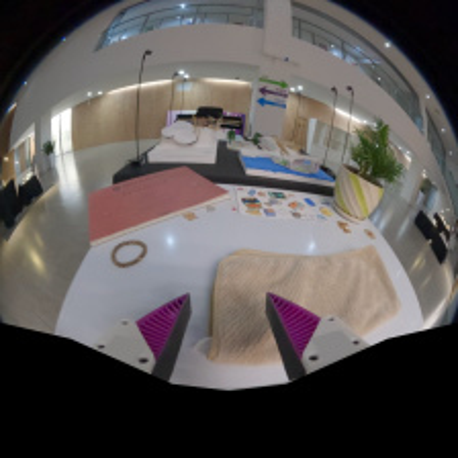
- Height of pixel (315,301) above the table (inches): 0.8
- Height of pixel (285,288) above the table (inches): 0.9
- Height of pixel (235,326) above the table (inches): 1.1
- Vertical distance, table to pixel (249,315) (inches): 1.0
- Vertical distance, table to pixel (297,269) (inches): 0.9
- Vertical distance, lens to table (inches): 9.3
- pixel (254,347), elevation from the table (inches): 0.9
